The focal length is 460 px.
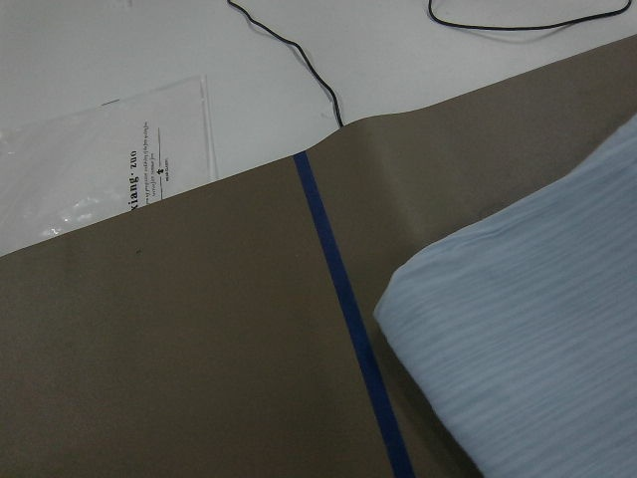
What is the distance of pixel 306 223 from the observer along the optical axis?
32.1 cm

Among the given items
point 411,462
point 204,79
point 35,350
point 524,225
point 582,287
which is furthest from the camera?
point 204,79

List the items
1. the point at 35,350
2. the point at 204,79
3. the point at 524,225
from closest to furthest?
the point at 524,225, the point at 35,350, the point at 204,79

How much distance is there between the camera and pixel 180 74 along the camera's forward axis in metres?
0.584

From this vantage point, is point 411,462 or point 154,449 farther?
point 154,449

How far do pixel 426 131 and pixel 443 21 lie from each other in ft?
0.909

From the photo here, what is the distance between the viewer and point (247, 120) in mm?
523

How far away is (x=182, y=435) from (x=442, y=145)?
0.254 m

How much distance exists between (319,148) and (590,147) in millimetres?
184

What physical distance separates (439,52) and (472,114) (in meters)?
0.218

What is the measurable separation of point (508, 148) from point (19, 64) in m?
0.687

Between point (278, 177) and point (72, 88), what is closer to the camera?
point (278, 177)

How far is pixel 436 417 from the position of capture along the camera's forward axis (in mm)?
249

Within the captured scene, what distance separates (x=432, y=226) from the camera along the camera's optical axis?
302mm

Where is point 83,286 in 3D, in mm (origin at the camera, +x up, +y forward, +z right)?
(-32, 334, -170)

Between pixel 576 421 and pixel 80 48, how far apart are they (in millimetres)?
728

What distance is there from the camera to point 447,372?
25.0 cm

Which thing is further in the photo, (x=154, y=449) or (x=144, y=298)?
(x=144, y=298)

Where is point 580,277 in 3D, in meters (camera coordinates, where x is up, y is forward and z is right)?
(-0.021, 0.268, 0.151)

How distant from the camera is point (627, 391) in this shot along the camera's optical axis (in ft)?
0.771

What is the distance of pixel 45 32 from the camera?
691 millimetres

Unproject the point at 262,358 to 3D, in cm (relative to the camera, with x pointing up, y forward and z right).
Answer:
(-7.2, 28.3, -3.5)

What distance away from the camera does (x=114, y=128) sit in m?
0.557
